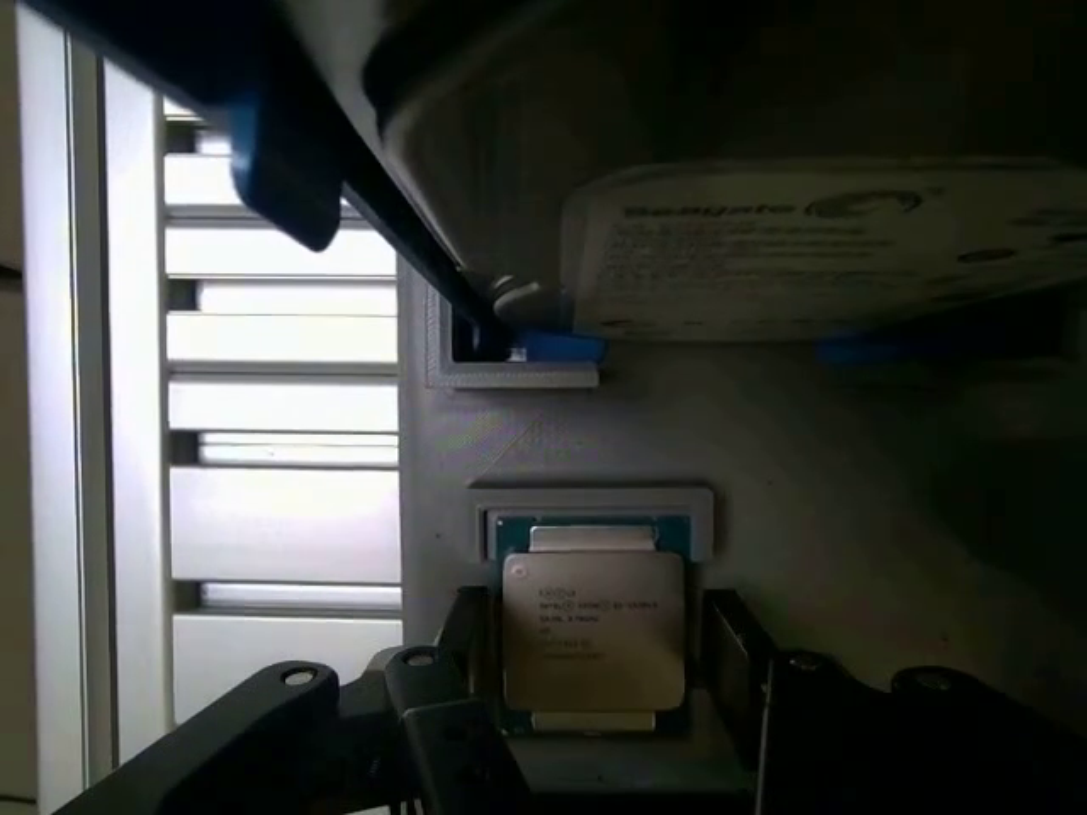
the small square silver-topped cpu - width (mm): 40
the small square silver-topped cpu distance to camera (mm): 148
